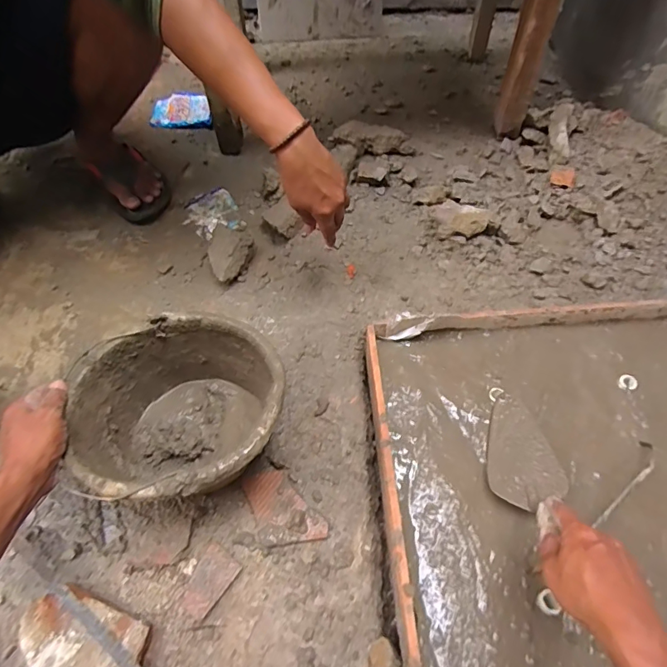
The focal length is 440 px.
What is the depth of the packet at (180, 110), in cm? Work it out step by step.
Opposite edges: (149, 120), (212, 119)
True size: about 14.7 cm
Size in the image = sqrt((212 - 149)^2 + (120 - 119)^2) = 63 px
Depth = focal length * true size / size in the image = 440 * 14.7 / 63 = 102.7 cm
